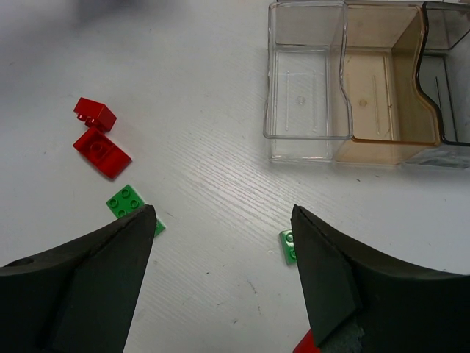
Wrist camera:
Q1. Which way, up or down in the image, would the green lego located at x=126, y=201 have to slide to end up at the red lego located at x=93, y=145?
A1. up

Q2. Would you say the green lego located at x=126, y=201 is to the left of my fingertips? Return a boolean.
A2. true

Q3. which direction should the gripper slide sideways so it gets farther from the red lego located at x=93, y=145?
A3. right

